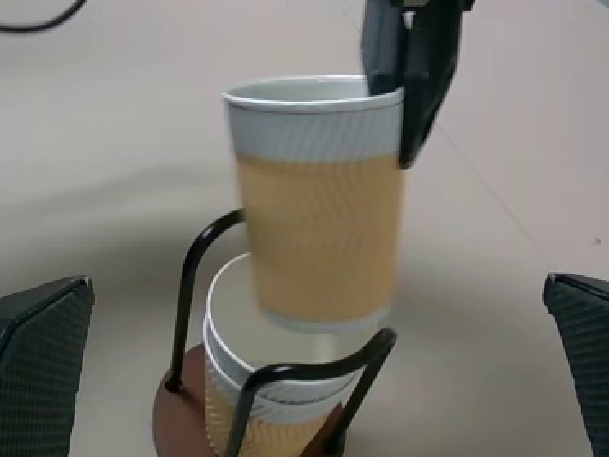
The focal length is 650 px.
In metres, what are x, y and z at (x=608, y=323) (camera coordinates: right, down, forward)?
(0.041, 0.013, 0.091)

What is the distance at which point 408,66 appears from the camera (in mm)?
231

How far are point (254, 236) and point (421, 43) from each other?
0.091 metres

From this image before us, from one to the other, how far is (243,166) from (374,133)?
0.047m

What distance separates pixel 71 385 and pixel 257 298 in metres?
0.172

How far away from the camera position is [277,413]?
0.839 feet

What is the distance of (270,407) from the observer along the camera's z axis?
0.825 feet

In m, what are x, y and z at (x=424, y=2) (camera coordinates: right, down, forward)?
(0.042, -0.079, 0.230)

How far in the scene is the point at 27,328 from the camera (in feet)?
0.244

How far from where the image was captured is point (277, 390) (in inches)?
9.51

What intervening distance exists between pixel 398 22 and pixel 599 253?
0.334 metres

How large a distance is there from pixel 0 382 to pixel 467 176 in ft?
1.625

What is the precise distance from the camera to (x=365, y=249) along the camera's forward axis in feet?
0.770

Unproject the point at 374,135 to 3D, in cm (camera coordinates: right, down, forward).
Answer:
(2.2, -3.0, 21.1)

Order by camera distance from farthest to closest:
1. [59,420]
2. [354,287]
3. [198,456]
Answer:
1. [198,456]
2. [354,287]
3. [59,420]

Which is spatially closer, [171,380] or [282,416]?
[282,416]

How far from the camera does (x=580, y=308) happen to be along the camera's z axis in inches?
3.84

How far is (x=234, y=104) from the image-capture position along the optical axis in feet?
0.690

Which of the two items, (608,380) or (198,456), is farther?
(198,456)

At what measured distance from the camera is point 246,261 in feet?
0.884

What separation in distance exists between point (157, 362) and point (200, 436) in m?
0.052

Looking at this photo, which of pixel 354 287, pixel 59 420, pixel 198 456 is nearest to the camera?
pixel 59 420
